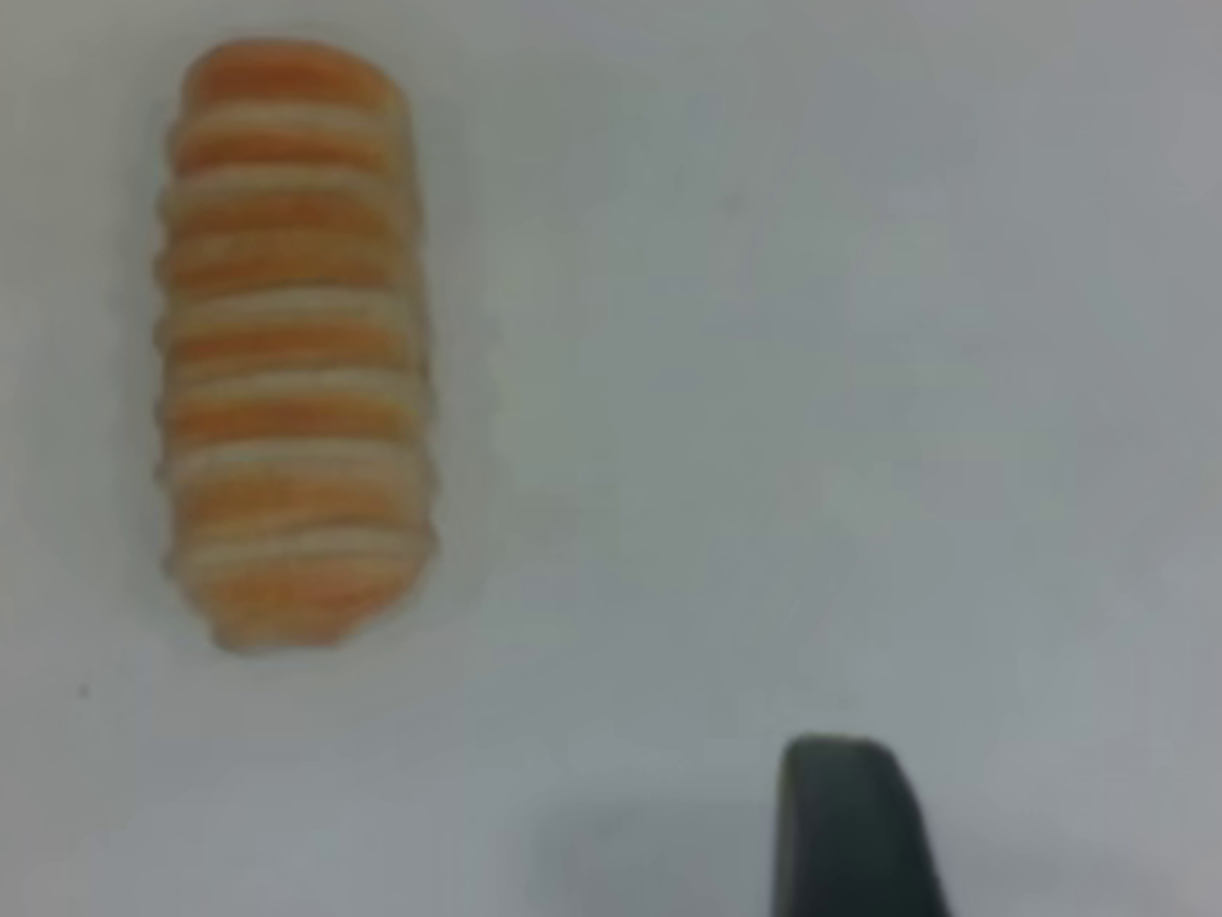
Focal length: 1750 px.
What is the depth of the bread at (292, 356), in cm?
41.7
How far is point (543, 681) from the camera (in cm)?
41.8
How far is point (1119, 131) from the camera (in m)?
0.468
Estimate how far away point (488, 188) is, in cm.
45.2
